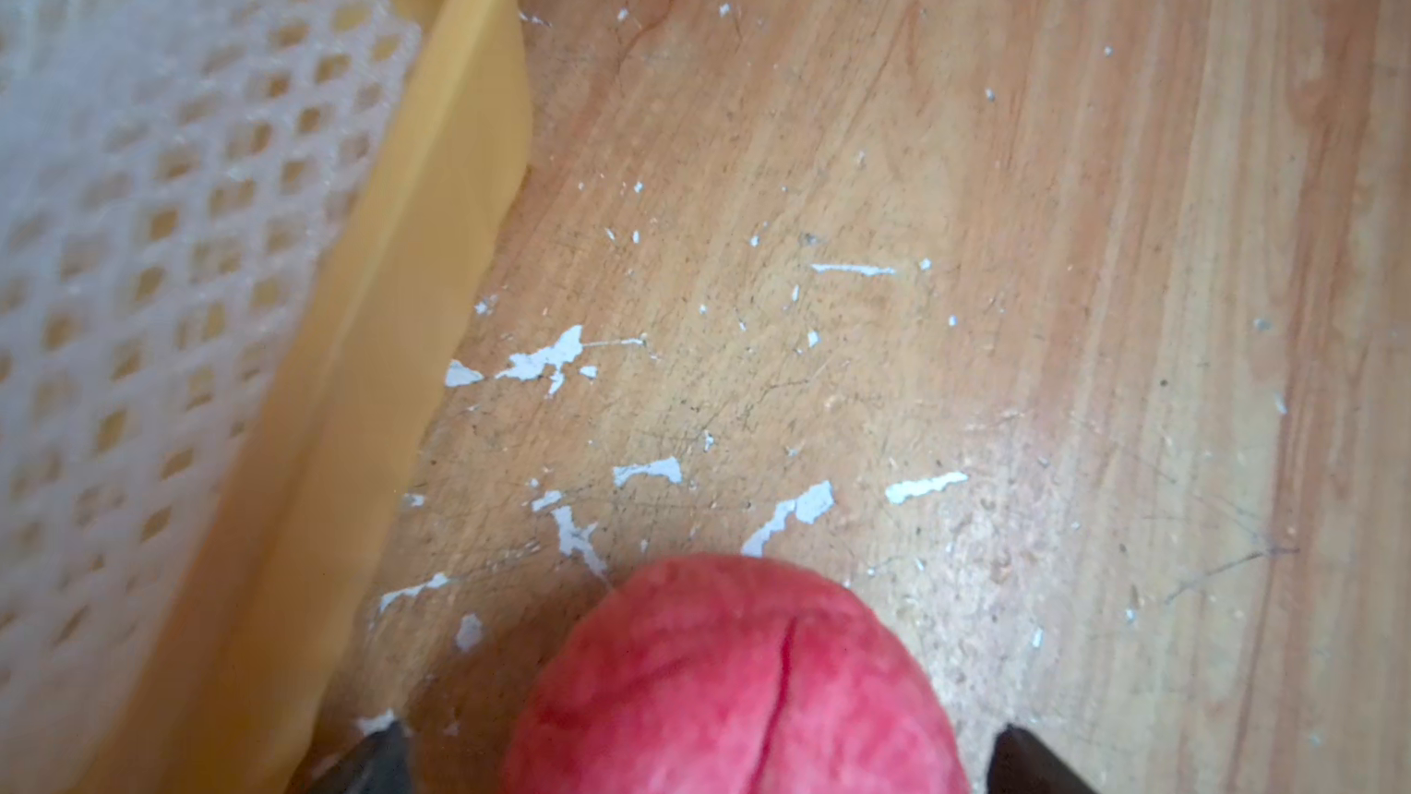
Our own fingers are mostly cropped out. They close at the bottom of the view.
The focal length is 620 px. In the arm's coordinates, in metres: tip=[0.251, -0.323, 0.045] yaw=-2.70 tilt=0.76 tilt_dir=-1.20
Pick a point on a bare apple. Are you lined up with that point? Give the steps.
Bare apple: at (735, 765)
Where the gripper would land, going straight down: (699, 759)
Offset right in the picture ≈ 0.001 m
Offset up in the picture ≈ 0.006 m
Picture right, in the arm's axes = (cos(yaw), sin(yaw)) = (cos(-2.70), sin(-2.70)) = (-0.904, -0.427)
Picture up, in the arm's axes = (-sin(yaw), cos(yaw)) = (0.427, -0.904)
Move = offset right × picture right + offset up × picture up = 0.001 × (-0.904, -0.427) + 0.006 × (0.427, -0.904) = (0.002, -0.006) m
Goal = tip + move = (0.251, -0.323) + (0.002, -0.006) = (0.253, -0.329) m
Length of the move = √(0.002² + (-0.006)²) = 0.006 m
Lined up (within 0.02 m)? 0.006 < 0.02, so yes
